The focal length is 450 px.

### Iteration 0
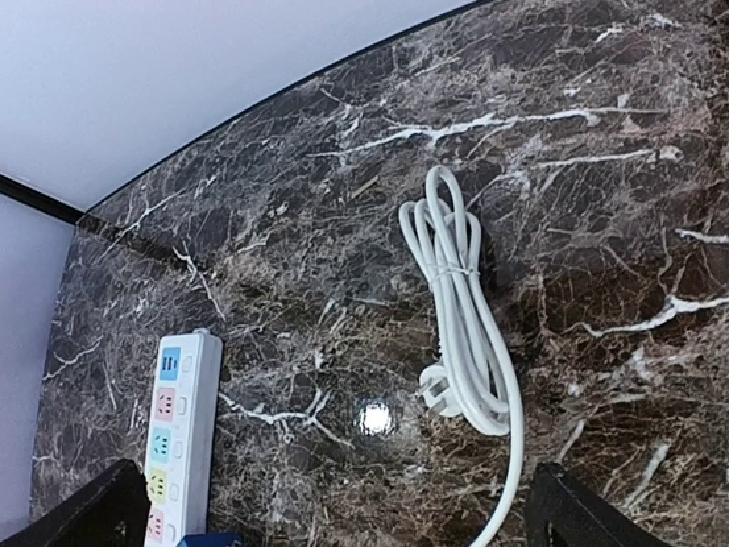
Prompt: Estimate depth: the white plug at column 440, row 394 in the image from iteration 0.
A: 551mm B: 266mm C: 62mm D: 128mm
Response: B

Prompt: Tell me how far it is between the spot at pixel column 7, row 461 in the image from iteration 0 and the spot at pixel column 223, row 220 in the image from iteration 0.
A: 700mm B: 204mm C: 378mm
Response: A


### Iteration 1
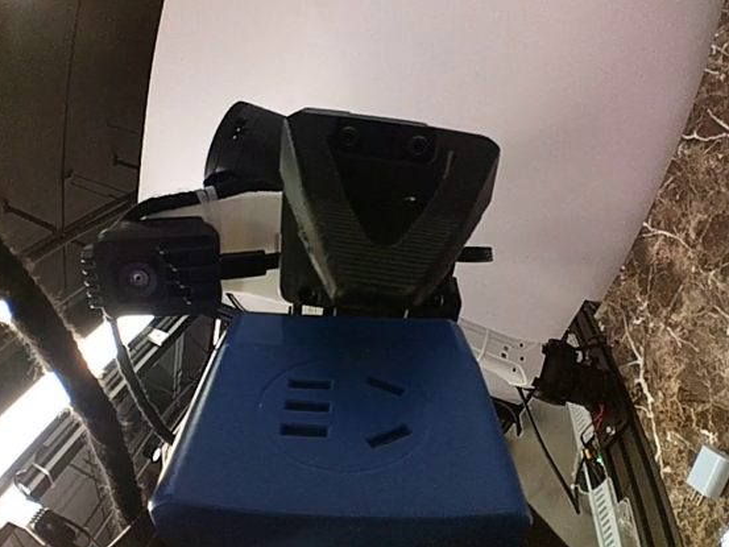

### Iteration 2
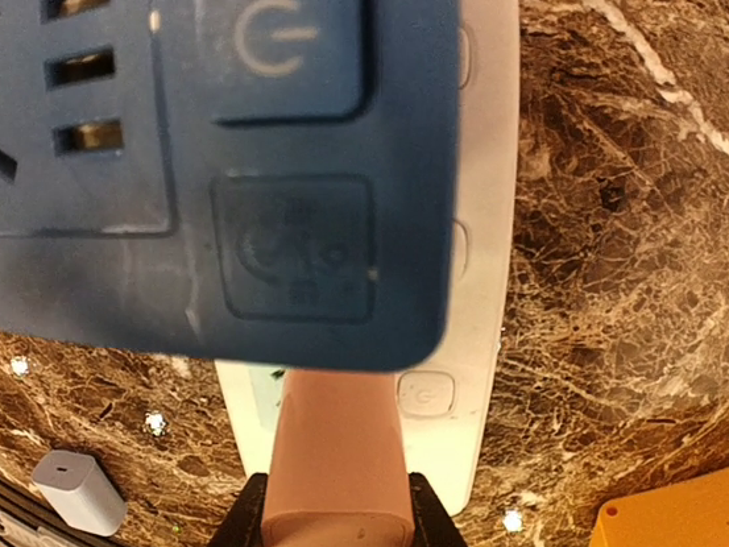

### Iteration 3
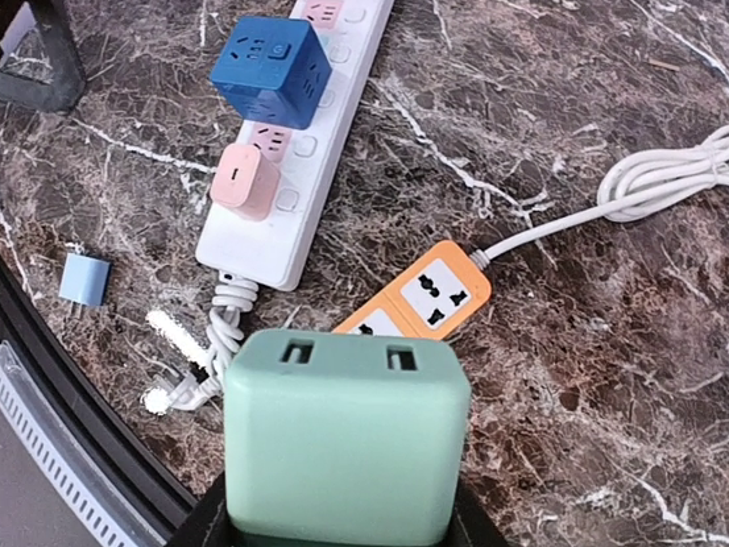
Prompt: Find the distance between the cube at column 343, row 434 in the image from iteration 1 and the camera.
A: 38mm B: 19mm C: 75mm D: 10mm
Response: C

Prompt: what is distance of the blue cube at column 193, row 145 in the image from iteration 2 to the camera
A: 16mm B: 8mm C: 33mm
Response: C

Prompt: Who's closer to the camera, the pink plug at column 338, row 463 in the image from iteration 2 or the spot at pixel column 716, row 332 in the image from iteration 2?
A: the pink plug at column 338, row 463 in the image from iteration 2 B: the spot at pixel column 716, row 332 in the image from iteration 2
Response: A

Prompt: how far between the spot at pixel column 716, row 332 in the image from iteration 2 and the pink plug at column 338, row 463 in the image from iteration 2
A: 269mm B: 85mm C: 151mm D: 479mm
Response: C

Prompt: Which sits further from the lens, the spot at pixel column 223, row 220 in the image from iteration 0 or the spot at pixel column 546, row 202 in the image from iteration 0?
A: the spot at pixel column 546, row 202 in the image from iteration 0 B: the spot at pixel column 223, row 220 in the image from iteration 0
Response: B

